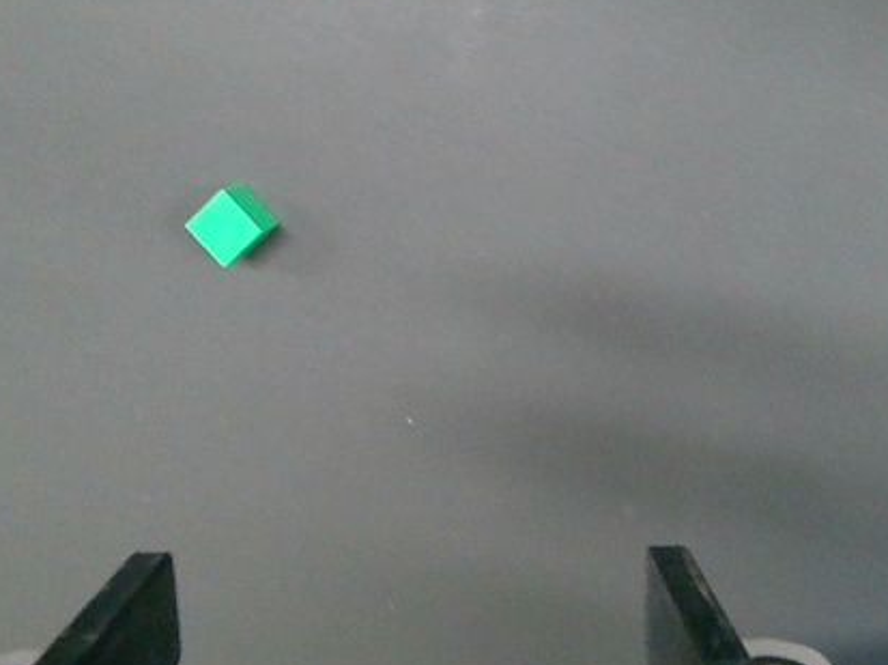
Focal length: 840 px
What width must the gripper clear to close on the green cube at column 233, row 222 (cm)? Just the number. 4.6
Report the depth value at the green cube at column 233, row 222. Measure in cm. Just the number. 53.4
